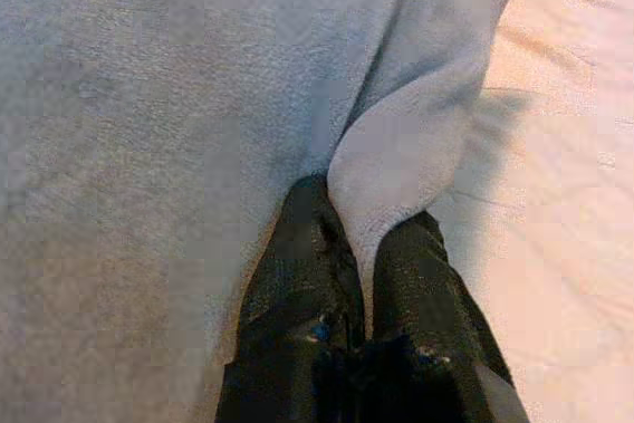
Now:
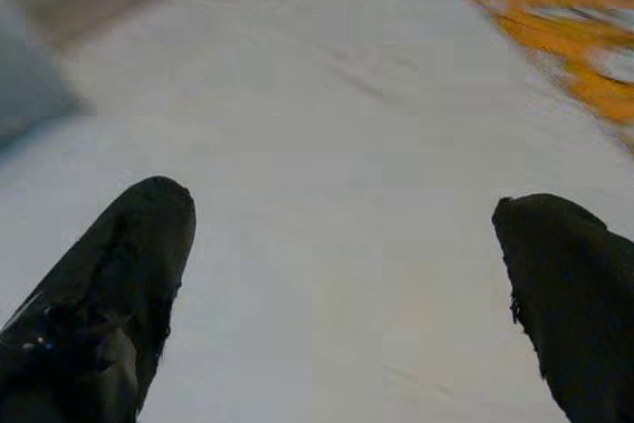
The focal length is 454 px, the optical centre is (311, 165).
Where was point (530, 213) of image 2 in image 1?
on the gripper
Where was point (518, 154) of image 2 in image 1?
out of view
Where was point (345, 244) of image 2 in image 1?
hidden
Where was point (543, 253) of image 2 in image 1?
on the gripper
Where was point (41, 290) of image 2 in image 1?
on the gripper
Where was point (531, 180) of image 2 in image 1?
out of view
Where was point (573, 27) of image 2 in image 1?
out of view
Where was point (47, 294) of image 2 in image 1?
on the gripper
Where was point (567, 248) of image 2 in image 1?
on the gripper
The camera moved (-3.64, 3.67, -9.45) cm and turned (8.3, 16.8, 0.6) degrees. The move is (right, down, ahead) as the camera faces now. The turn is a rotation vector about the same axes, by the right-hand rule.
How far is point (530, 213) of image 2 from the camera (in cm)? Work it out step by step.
Same point in image 1: it moves with the camera, so can't triangulate
Depth by eye ≈ 9.0 cm
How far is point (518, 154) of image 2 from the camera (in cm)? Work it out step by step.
Same point in image 1: out of view, so can't triangulate
Depth by eye ≈ 47.9 cm
